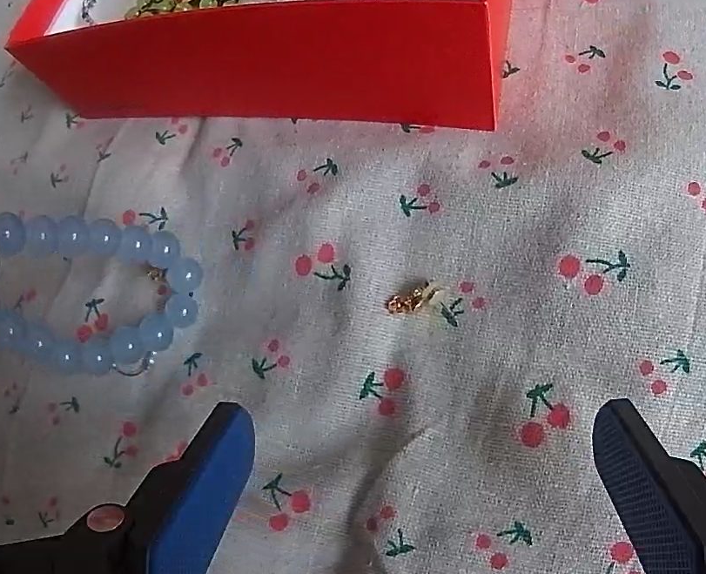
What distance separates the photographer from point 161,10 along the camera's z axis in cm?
15.3

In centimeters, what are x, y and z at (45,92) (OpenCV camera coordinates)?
(-15.3, -9.1, 21.9)

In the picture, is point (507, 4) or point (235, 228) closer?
point (507, 4)

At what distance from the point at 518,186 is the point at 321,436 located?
3.52 inches

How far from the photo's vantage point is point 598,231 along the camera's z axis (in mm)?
133

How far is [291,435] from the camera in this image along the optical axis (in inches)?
5.83

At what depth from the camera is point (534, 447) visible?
0.126 meters

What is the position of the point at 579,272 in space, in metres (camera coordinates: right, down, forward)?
(0.060, -0.004, 0.133)

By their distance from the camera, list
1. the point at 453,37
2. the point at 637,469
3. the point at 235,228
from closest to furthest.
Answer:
1. the point at 637,469
2. the point at 453,37
3. the point at 235,228

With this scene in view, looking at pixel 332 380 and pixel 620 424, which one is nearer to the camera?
pixel 620 424

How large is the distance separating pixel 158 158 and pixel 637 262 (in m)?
0.168

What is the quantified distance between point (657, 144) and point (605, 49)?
0.135ft

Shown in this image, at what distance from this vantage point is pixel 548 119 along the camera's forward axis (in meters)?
0.148

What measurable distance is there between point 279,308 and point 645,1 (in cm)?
16.3

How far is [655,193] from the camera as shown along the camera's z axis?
13.1cm

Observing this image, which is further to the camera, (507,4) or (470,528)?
(507,4)

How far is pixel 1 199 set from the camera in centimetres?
21.4

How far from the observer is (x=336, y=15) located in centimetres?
11.9

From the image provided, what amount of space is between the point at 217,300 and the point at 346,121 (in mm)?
71

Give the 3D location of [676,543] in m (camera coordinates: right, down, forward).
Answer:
(0.048, 0.040, 0.064)

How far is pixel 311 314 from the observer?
0.513ft

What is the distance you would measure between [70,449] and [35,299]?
64mm

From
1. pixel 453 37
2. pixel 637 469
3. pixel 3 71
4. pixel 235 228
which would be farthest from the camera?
pixel 3 71
